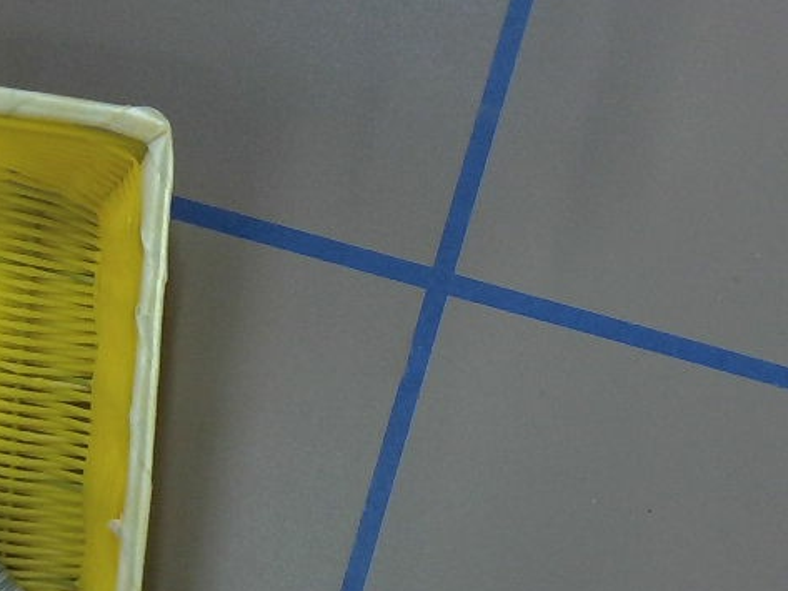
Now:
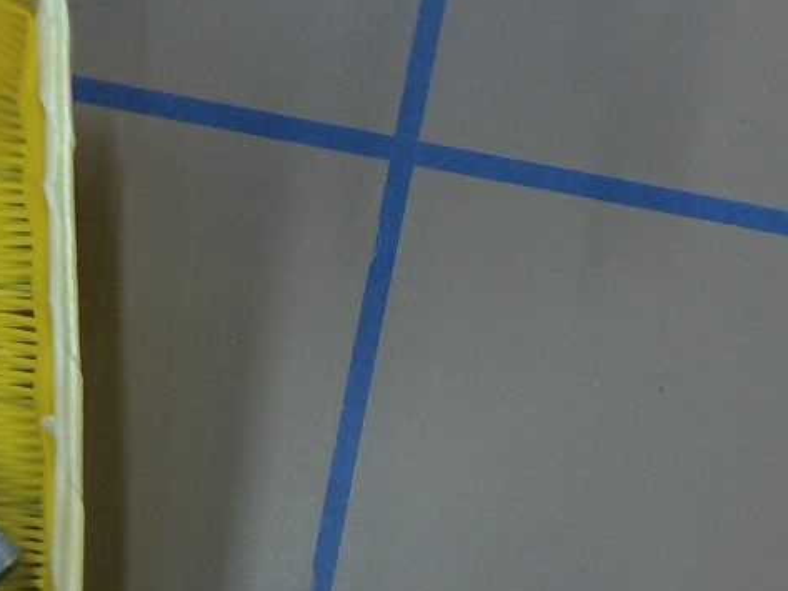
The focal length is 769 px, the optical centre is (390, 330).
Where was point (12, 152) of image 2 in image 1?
[86, 258]
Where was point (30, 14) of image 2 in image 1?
[137, 160]
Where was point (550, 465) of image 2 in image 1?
[545, 571]
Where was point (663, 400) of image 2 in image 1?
[650, 520]
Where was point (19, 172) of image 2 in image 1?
[90, 276]
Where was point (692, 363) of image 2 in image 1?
[677, 489]
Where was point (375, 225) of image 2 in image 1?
[408, 345]
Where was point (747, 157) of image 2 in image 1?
[738, 312]
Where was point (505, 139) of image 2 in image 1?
[530, 278]
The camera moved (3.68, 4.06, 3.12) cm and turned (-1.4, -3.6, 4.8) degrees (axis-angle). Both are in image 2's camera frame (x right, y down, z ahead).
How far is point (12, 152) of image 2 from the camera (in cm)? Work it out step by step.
Match in image 1: (86, 258)
Lens distortion: small
With the camera's turn undone = (86, 258) rotated by (1.4, 3.6, -4.8) degrees = (134, 264)
Parallax in x = 134 - 12 = 122 px
Pixels from centre = 134 - 390 = -256 px
Depth = (focal length * move right - pixels from centre * move ahead) / parallax = (769 * 3.68 - (-256) * 3.12) / 122 = (2829.92 - (-798.72)) / 122 = 3628.64 / 122 = 29.7 cm
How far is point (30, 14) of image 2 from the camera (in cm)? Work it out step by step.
Match in image 1: (137, 160)
Lens distortion: small
With the camera's turn undone = (137, 160) rotated by (1.4, 3.6, -4.8) degrees = (174, 163)
Parallax in y = 163 - 14 = 149 px
Pixels from centre = 163 - 330 = -167 px
Depth = (focal length * move down - pixels from centre * move ahead) / parallax = (769 * 4.06 - (-167) * 3.12) / 149 = (3122.14 - (-521.04)) / 149 = 3643.18 / 149 = 24.5 cm
